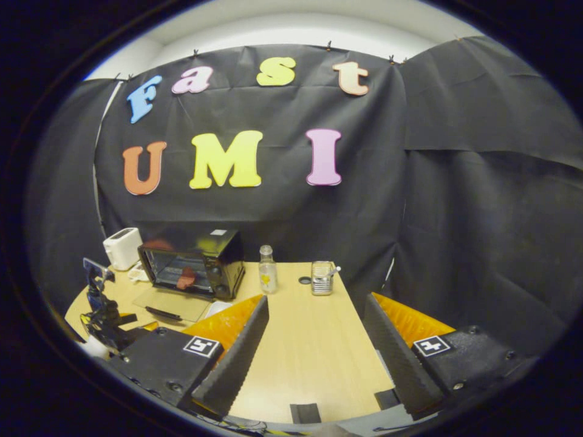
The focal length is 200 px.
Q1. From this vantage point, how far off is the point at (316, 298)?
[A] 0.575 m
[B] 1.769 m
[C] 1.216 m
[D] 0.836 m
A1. [A]

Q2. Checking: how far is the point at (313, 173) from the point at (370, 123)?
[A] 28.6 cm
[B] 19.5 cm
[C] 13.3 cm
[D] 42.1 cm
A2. [D]

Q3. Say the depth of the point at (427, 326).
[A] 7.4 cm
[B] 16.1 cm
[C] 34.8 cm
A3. [A]

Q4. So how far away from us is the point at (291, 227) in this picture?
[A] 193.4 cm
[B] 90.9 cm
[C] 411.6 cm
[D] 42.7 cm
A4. [B]

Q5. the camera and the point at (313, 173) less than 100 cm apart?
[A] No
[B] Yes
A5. [B]

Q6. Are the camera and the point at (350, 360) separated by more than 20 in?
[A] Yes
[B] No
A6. [B]

